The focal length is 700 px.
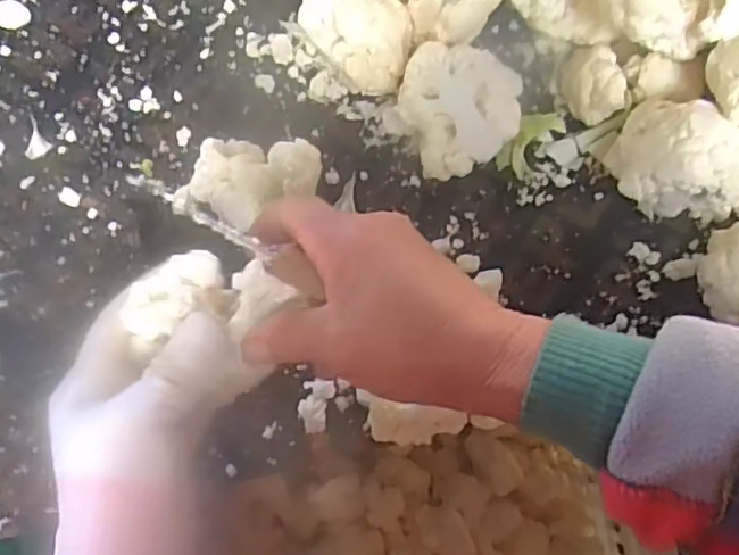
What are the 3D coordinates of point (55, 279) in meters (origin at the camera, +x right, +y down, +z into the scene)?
(-0.187, 0.001, 0.418)

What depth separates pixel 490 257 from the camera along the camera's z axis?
0.41 metres

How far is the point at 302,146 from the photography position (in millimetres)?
375

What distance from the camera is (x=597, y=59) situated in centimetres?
40.5

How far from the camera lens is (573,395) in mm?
258

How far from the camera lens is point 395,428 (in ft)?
1.23

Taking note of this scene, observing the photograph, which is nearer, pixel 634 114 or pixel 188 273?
pixel 188 273

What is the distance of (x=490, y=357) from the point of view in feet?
0.87

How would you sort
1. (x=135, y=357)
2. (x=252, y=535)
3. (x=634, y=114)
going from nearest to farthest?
1. (x=135, y=357)
2. (x=634, y=114)
3. (x=252, y=535)

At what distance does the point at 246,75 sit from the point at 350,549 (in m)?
0.35

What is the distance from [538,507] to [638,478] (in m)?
0.36

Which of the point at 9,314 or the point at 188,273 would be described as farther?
the point at 9,314

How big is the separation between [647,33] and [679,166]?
73mm

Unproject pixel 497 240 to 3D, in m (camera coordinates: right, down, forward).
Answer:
(0.076, -0.022, 0.417)

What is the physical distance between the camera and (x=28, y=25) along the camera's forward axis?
0.45 metres

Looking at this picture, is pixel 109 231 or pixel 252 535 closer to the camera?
pixel 109 231

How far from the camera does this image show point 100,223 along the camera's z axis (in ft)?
1.39

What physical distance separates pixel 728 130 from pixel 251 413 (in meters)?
0.30

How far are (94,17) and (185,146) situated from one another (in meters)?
0.11

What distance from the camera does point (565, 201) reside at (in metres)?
0.42

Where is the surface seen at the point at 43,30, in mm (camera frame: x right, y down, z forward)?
(-208, -158, 449)

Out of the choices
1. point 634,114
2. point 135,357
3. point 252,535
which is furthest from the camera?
point 252,535

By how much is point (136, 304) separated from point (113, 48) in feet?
0.69
